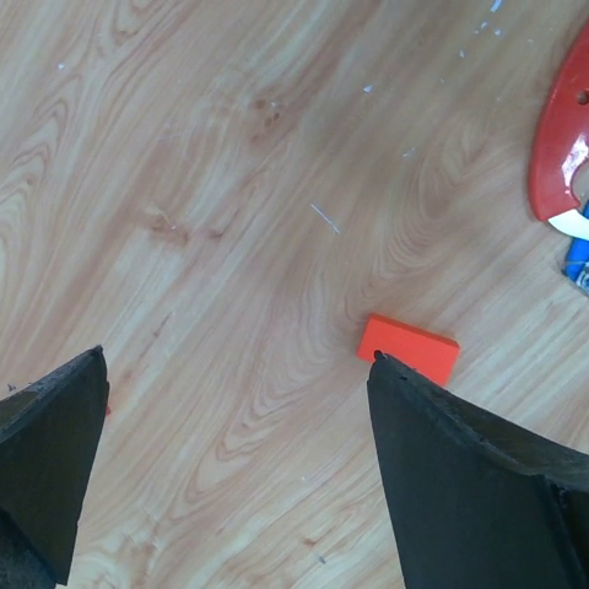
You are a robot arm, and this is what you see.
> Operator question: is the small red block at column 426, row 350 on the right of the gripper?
yes
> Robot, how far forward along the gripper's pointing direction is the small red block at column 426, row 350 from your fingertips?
0.080 meters
